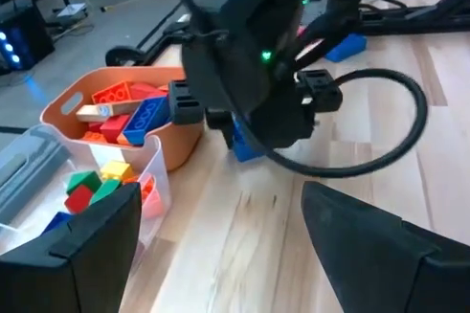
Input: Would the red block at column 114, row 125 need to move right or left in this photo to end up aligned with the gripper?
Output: right
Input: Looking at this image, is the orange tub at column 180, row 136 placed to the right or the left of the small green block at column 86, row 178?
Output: right
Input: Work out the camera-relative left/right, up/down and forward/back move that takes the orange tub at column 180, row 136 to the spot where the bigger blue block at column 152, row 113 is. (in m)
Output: 0.033m left, 0.027m up and 0.002m back
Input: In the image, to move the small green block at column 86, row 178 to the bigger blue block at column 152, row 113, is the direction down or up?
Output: up
